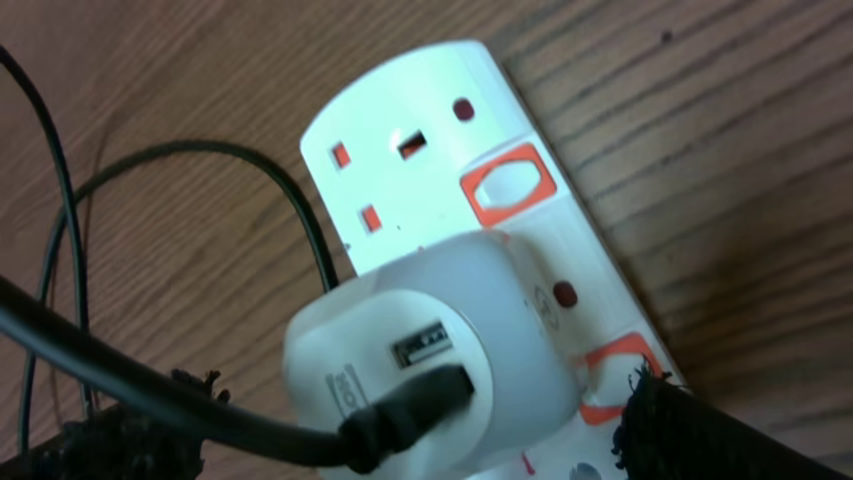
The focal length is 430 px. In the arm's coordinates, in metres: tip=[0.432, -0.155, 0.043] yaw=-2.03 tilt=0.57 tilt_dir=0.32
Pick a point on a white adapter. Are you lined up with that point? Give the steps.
White adapter: pixel (427, 354)
Where the gripper would land: (486, 339)
Error right in the picture ≈ 0.005 m, ignoring height (the point only appears left of the landing spot because of the viewpoint)
Error up in the picture ≈ 0.012 m, ignoring height (the point only appears below the landing spot because of the viewpoint)
Picture right, in the arm's axes = (cos(yaw), sin(yaw)) = (cos(-2.03), sin(-2.03)) = (-0.443, -0.896)
Picture up, in the arm's axes = (-sin(yaw), cos(yaw)) = (0.896, -0.443)
Move = error right × picture right + error up × picture up = 0.005 × (-0.443, -0.896) + 0.012 × (0.896, -0.443) = (0.009, -0.010) m
Goal = tip + move = (0.432, -0.155) + (0.009, -0.010) = (0.441, -0.165) m
Distance to move = √(0.009² + (-0.010)²) = 0.013 m
Lined up (within 0.02 m)? 0.013 < 0.02, so yes
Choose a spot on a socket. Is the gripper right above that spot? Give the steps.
Socket: pixel (427, 134)
Where the gripper would land: (486, 339)
Error right in the picture ≈ -0.010 m
Error up in the picture ≈ 0.063 m
Picture right, in the arm's axes = (cos(yaw), sin(yaw)) = (cos(-2.03), sin(-2.03)) = (-0.443, -0.896)
Picture up, in the arm's axes = (-sin(yaw), cos(yaw)) = (0.896, -0.443)
Move = error right × picture right + error up × picture up = -0.010 × (-0.443, -0.896) + 0.063 × (0.896, -0.443) = (0.061, -0.019) m
Goal = tip + move = (0.432, -0.155) + (0.061, -0.019) = (0.493, -0.174) m
Distance to move = √(0.061² + (-0.019)²) = 0.064 m
Lined up (within 0.02 m)? 0.064 ≥ 0.02, so no
